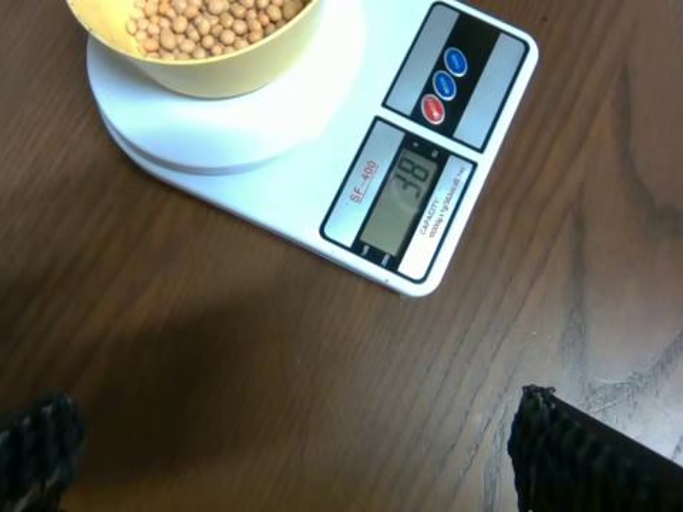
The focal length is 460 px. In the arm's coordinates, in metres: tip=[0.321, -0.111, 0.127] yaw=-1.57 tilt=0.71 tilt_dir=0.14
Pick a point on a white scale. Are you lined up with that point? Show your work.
White scale: pixel (343, 157)
Going straight down, the gripper lands at: (330, 392)
Error right in the image ≈ 0.008 m
Error up in the image ≈ 0.112 m
Image right, in the arm's axes = (cos(yaw), sin(yaw)) = (cos(-1.57), sin(-1.57)) = (0.001, -1.000)
Image up, in the arm's axes = (-sin(yaw), cos(yaw)) = (1.000, 0.001)
Move = error right * image right + error up * image up = 0.008 * (0.001, -1.000) + 0.112 * (1.000, 0.001) = (0.112, -0.008) m
New position = tip + move = (0.321, -0.111) + (0.112, -0.008) = (0.433, -0.119) m
Length of the move = sqrt(0.112^2 + (-0.008)^2) = 0.112 m
Lined up (within 0.02 m)? 0.112 >= 0.02, so no
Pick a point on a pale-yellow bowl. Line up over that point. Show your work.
Pale-yellow bowl: pixel (235, 73)
Going straight down, the gripper lands at: (330, 392)
Error right in the image ≈ -0.035 m
Error up in the image ≈ 0.129 m
Image right, in the arm's axes = (cos(yaw), sin(yaw)) = (cos(-1.57), sin(-1.57)) = (0.001, -1.000)
Image up, in the arm's axes = (-sin(yaw), cos(yaw)) = (1.000, 0.001)
Move = error right * image right + error up * image up = -0.035 * (0.001, -1.000) + 0.129 * (1.000, 0.001) = (0.129, 0.035) m
New position = tip + move = (0.321, -0.111) + (0.129, 0.035) = (0.450, -0.076) m
Length of the move = sqrt(0.129^2 + 0.035^2) = 0.134 m
Lined up before moving (within 0.02 m)? 0.134 >= 0.02, so no
